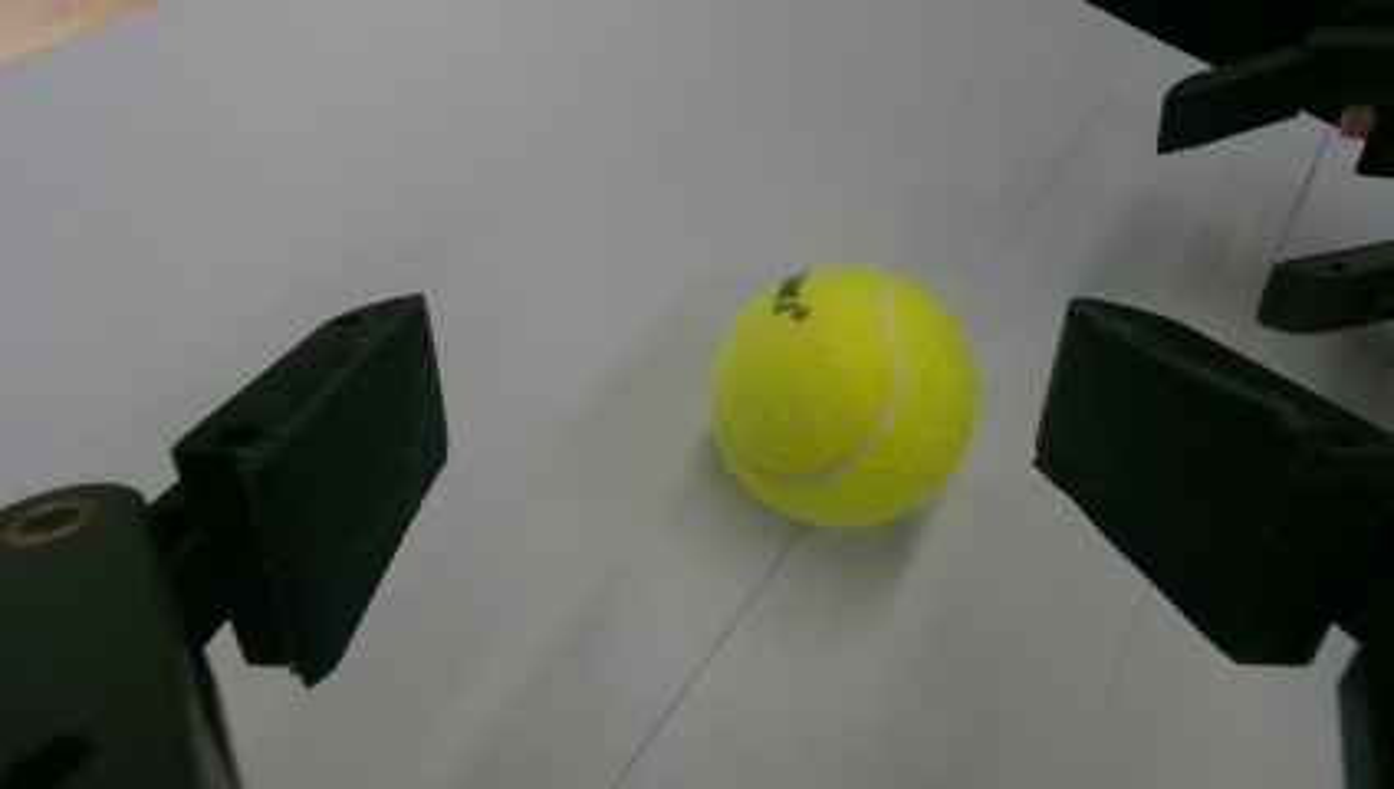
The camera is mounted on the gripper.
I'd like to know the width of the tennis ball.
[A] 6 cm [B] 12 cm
[A]
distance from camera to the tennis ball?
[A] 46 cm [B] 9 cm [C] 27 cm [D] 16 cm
[D]
